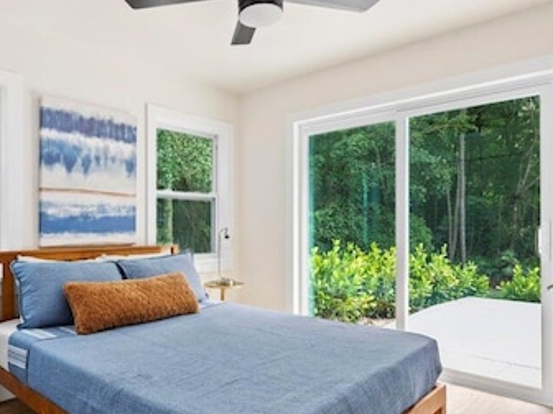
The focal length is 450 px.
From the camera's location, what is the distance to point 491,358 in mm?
3486

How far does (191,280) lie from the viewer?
3.16 m

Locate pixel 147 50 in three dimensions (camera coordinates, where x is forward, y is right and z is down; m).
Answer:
(3.46, -1.04, -1.23)

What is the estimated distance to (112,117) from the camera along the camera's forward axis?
337cm

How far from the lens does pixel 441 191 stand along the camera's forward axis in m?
3.69

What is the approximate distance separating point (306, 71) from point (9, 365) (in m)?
3.30

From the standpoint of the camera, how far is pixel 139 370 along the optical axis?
173cm

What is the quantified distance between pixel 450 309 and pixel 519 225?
2.57 feet

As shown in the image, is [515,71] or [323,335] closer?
[323,335]

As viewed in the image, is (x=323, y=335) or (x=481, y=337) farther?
(x=481, y=337)

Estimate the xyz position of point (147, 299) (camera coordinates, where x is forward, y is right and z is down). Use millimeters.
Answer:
(2571, -783, 560)

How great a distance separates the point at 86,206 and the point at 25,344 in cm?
130

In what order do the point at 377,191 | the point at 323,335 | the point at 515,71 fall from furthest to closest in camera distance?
the point at 377,191
the point at 515,71
the point at 323,335

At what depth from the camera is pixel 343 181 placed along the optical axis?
4.21m

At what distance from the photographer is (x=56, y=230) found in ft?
9.75

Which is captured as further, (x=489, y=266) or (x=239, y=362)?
(x=489, y=266)

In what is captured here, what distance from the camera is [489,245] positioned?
3.49 metres

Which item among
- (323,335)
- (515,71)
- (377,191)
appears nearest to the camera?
(323,335)

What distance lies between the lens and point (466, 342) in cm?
359

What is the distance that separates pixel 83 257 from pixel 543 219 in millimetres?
3093

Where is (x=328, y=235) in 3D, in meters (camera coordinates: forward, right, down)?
(4.31, 0.44, 0.28)

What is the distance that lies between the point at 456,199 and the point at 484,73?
0.90 meters

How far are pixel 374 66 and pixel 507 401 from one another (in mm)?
2596
